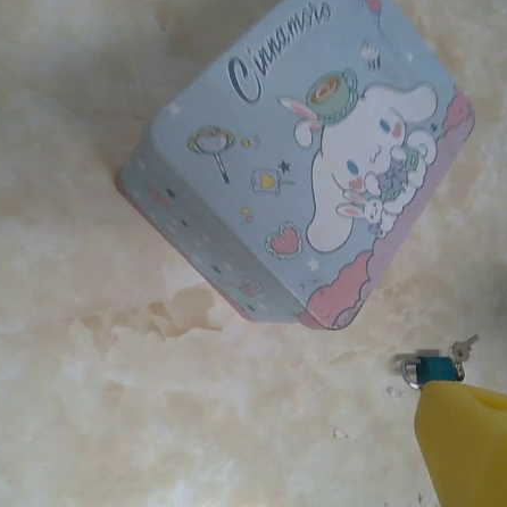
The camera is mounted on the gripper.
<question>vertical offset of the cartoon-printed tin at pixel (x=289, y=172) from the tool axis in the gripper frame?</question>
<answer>up 9 mm</answer>
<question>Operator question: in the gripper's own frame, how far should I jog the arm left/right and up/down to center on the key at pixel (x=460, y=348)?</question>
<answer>right 196 mm and down 147 mm</answer>
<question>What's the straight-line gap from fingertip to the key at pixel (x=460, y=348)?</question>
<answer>about 312 mm</answer>
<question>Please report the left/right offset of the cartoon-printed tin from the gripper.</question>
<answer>right 41 mm</answer>
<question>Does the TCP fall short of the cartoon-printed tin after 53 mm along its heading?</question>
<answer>yes</answer>
